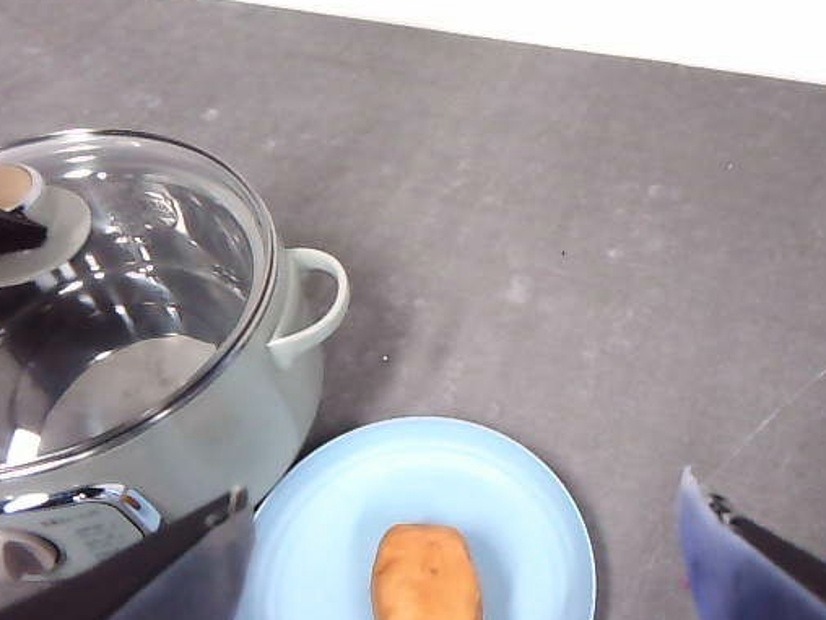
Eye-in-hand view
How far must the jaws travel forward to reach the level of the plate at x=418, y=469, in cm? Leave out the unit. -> 29.1
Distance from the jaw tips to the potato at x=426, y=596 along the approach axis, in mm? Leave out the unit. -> 180
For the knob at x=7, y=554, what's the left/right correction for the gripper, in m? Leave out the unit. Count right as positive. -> -0.223
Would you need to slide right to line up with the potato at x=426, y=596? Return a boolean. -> false
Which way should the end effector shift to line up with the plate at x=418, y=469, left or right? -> left
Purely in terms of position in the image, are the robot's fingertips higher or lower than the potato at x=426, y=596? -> higher
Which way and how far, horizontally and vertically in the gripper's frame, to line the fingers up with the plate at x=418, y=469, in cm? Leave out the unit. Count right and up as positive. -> [-3.2, -15.5]
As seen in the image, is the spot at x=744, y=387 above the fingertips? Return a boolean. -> true
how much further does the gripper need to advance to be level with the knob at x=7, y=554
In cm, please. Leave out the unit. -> 18.3
